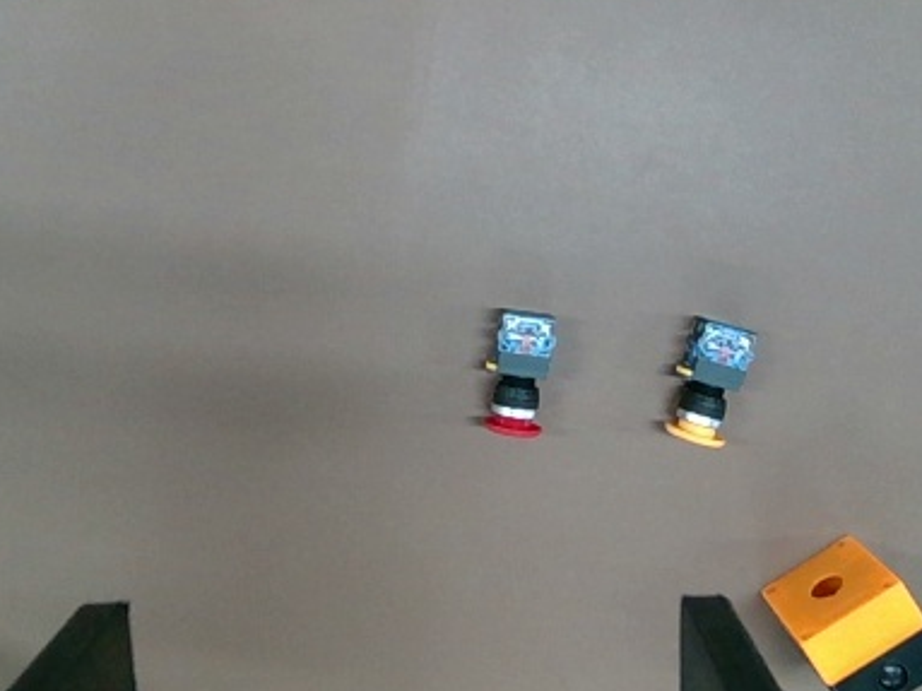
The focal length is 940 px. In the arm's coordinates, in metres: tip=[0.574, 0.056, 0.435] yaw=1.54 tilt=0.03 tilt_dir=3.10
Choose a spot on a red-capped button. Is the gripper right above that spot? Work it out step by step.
Red-capped button: at (511, 381)
Going straight down, the gripper lands at: (444, 307)
Offset right in the picture ≈ 0.041 m
Offset up in the picture ≈ -0.045 m
Picture right, in the arm's axes = (cos(yaw), sin(yaw)) = (cos(1.54), sin(1.54)) = (0.031, 1.000)
Picture up, in the arm's axes = (-sin(yaw), cos(yaw)) = (-1.000, 0.031)
Move = offset right * picture right + offset up * picture up = 0.041 * (0.031, 1.000) + (-0.045) * (-1.000, 0.031) = (0.046, 0.040) m
Goal = tip + move = (0.574, 0.056) + (0.046, 0.040) = (0.620, 0.096) m
Length of the move = sqrt(0.046^2 + 0.040^2) = 0.061 m
Lined up (within 0.02 m)? 0.061 >= 0.02, so no
